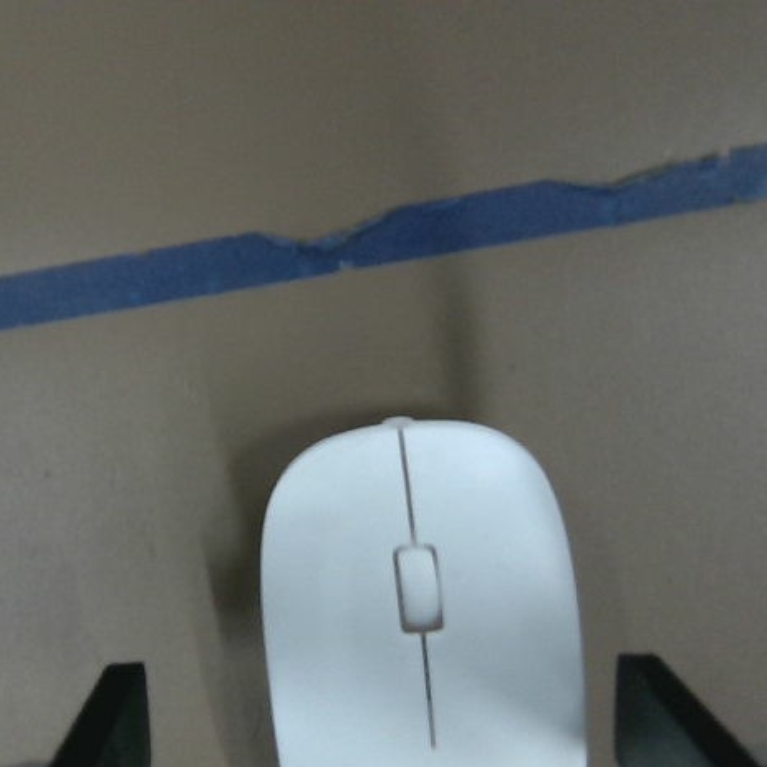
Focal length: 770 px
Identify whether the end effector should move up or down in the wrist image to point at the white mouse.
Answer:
Up
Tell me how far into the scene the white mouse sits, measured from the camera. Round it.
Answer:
About 14 cm
